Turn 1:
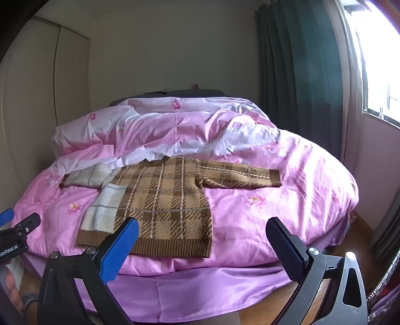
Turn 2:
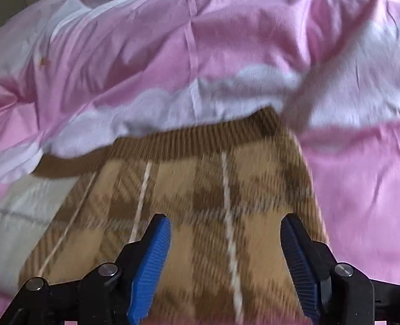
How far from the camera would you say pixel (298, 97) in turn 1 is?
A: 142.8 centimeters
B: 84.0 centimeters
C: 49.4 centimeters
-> A
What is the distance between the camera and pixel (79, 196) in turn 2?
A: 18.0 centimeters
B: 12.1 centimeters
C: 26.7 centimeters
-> C
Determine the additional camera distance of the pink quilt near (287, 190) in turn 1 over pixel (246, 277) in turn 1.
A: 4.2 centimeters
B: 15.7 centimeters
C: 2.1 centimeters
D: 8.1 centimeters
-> B
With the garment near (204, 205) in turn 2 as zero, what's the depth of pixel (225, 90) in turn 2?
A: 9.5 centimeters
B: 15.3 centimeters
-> A
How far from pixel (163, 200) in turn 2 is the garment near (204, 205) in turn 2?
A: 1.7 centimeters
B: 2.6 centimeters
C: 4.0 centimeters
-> C
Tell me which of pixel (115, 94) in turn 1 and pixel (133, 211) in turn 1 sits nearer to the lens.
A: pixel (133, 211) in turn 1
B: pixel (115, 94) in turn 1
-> A
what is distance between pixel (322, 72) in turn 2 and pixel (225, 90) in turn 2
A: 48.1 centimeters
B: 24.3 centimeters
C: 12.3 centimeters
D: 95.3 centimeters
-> C
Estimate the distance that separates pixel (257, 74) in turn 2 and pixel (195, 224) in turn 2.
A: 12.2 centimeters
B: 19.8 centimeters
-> B
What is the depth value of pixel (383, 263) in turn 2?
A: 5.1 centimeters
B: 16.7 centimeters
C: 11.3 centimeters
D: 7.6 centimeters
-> B
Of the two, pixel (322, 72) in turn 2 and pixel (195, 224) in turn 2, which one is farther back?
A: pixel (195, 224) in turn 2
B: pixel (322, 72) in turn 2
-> B
